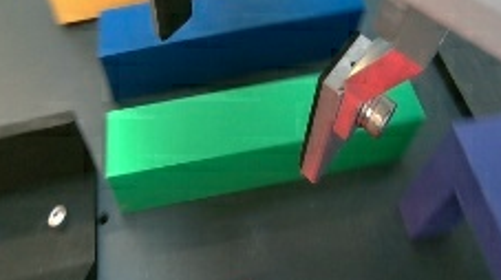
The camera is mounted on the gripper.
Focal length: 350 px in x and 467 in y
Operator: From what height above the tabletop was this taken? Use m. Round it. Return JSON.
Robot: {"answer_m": 0.21}
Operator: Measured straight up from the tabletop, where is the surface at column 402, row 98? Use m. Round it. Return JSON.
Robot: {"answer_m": 0.04}
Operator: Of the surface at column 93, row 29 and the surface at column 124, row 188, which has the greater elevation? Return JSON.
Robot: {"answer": "surface at column 124, row 188"}
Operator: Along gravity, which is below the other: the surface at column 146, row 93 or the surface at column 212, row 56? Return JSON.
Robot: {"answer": "surface at column 146, row 93"}
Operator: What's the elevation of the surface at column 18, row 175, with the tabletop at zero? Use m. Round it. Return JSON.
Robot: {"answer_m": 0.02}
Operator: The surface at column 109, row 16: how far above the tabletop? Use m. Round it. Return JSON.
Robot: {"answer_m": 0.04}
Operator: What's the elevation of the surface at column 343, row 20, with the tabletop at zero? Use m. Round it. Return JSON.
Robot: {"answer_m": 0.03}
